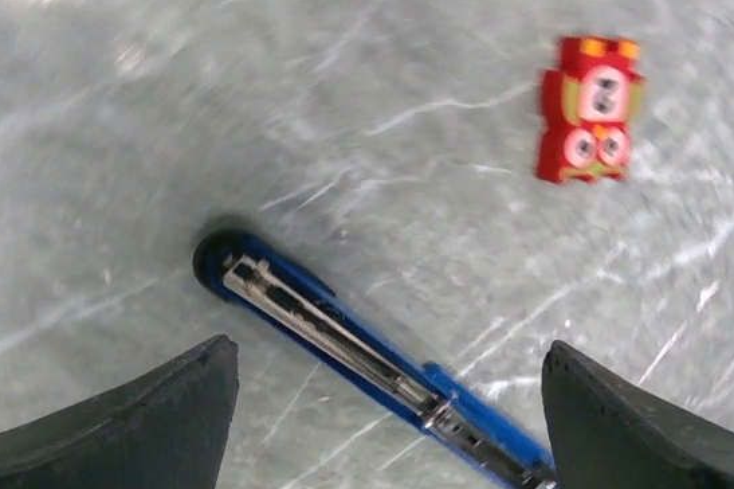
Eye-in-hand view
do i go right to grab the red owl toy? Return a boolean.
true
Compute the distance along the gripper's forward axis from the finger tips to the red owl toy. Tell me briefly.
Estimated 0.170 m.
